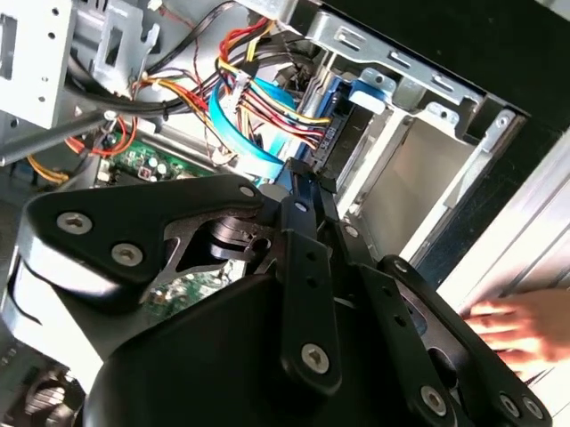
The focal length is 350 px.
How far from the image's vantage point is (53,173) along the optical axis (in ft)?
0.981

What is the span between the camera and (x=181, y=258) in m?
0.103

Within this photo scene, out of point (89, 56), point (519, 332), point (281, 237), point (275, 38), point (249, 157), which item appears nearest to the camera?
point (281, 237)

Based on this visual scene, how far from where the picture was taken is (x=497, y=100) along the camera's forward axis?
0.154 m

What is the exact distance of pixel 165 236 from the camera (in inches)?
3.29

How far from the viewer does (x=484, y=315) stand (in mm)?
392

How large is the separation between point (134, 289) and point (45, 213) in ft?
0.078

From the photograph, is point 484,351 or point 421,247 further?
point 421,247

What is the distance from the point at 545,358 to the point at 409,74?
0.370 meters

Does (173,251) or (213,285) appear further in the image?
(213,285)

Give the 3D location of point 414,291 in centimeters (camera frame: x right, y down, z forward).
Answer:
(4.3, 2.6, 11.4)

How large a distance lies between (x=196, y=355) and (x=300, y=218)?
0.205 feet

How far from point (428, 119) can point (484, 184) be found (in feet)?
0.138

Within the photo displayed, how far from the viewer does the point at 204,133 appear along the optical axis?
0.336 m

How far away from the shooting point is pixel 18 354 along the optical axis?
1.152ft

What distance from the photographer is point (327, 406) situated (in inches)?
2.55

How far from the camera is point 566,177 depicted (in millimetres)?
344

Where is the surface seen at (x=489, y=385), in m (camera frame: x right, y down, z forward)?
(0.051, 0.043, 0.086)

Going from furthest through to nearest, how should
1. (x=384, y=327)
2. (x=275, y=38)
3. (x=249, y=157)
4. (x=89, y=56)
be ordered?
(x=89, y=56) → (x=275, y=38) → (x=249, y=157) → (x=384, y=327)

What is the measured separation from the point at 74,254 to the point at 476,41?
0.160 m

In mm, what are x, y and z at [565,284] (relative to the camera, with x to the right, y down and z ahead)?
(316, 81, 391)

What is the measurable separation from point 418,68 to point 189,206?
0.119 meters

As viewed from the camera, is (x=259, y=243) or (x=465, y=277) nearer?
(x=259, y=243)
